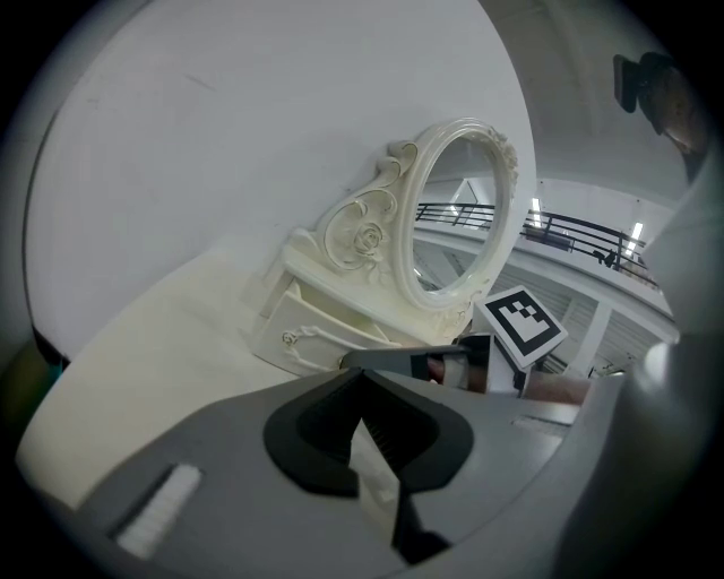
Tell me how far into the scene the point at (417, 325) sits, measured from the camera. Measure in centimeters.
52.8 centimeters
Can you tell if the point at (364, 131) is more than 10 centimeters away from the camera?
yes
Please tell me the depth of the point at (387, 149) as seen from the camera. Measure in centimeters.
31.7 centimeters
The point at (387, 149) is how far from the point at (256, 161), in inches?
10.7 inches
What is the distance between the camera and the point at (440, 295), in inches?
21.3 inches
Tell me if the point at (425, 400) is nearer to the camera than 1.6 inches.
no
